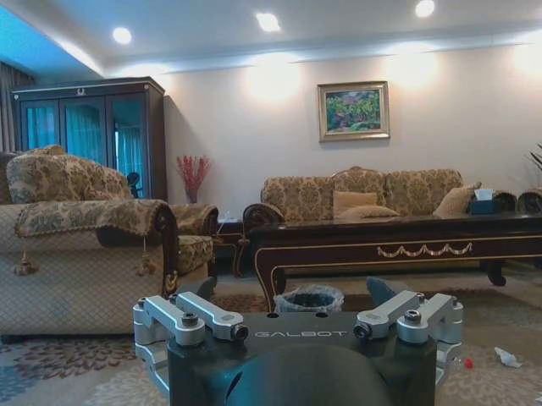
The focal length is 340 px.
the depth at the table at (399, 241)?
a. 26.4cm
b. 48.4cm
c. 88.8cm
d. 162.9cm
d.
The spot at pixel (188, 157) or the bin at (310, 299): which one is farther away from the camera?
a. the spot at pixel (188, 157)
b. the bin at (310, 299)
a.
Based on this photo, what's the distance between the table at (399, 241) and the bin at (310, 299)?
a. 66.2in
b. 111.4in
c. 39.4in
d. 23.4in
d.
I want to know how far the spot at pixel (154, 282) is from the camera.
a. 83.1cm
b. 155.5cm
b.
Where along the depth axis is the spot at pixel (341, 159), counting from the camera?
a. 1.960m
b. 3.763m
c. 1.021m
b.
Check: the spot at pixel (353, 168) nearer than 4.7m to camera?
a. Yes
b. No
a.
